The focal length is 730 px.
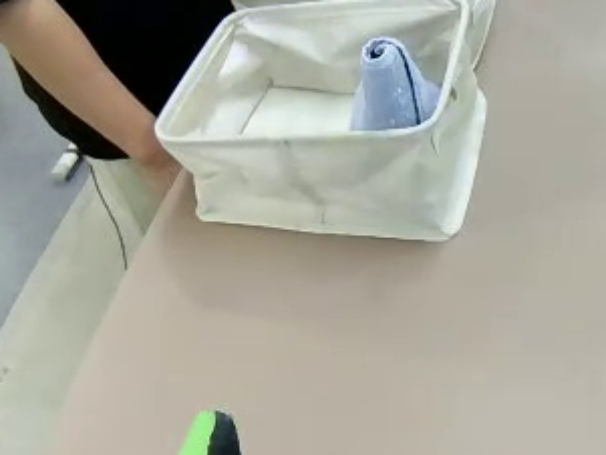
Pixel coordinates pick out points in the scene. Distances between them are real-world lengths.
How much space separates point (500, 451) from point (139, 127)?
0.547 m

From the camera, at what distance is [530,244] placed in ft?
2.130

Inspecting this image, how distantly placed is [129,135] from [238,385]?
35.7 cm

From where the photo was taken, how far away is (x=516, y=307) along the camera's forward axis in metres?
0.611

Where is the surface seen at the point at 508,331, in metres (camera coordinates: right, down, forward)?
(0.173, 0.089, 0.598)

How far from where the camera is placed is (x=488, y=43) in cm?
85.4

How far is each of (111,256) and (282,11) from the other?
1.400 metres

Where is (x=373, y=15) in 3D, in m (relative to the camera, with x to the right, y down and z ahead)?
(0.070, -0.224, 0.745)

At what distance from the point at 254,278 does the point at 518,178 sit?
0.915ft

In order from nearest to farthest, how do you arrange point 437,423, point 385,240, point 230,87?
point 437,423 < point 385,240 < point 230,87

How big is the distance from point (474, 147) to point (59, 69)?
0.456m

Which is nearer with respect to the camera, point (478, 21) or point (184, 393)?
point (184, 393)

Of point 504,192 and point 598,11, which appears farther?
point 598,11

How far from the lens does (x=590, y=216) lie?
65.4 centimetres

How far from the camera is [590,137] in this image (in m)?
0.715

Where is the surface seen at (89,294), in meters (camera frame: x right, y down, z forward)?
(-0.595, 0.184, 1.966)

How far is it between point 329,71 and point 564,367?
42.3 centimetres

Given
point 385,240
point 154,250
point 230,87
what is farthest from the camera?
point 230,87

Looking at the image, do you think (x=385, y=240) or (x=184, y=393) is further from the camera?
(x=385, y=240)

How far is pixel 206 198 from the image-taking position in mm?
741

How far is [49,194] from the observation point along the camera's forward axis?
2297 mm

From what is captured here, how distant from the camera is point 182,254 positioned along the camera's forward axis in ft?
2.436

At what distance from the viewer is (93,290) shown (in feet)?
6.463
